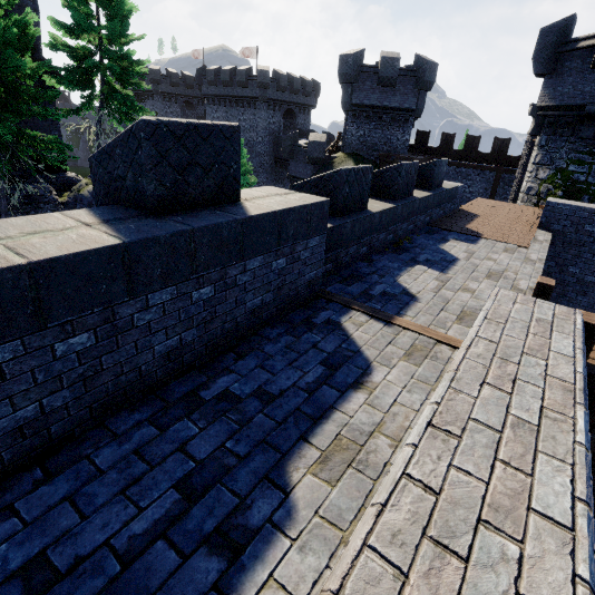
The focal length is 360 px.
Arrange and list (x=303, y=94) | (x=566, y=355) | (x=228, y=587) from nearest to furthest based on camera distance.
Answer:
(x=228, y=587), (x=566, y=355), (x=303, y=94)

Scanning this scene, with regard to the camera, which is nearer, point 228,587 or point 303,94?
point 228,587

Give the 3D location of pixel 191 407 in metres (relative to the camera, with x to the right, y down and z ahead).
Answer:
(-1.09, 1.12, 3.83)

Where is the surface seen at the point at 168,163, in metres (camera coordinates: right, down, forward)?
(-1.39, -1.48, 3.91)

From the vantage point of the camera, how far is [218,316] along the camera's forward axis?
4.43 metres

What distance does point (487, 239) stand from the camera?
1043 centimetres

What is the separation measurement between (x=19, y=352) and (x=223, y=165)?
2902 millimetres

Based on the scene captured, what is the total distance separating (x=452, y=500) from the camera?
6.16 ft

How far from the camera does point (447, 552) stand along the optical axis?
166 cm

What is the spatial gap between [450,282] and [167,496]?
20.5 ft

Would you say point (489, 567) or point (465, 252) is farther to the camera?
point (465, 252)

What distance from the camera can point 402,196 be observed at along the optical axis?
9643 millimetres

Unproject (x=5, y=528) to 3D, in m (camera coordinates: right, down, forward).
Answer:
(-2.03, 1.61, 2.72)

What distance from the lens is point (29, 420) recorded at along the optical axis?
10.0ft

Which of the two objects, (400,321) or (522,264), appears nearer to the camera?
(400,321)

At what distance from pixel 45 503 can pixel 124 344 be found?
1286 millimetres

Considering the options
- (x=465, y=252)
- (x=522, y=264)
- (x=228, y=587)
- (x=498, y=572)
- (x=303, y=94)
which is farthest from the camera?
(x=303, y=94)

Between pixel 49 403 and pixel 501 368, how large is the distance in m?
3.78

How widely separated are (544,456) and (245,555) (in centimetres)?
208

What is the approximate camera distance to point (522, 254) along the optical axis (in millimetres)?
9237

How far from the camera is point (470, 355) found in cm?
306

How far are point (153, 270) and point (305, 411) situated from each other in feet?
6.88

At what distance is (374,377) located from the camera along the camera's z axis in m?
4.38
